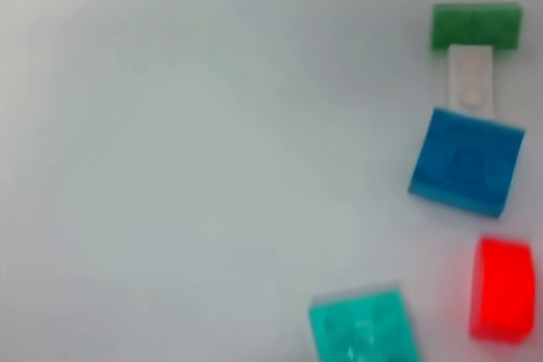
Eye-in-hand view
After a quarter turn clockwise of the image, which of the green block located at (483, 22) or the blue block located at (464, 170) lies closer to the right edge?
the green block
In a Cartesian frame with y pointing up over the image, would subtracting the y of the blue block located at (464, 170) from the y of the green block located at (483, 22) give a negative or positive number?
positive
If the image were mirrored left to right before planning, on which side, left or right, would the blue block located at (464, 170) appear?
left
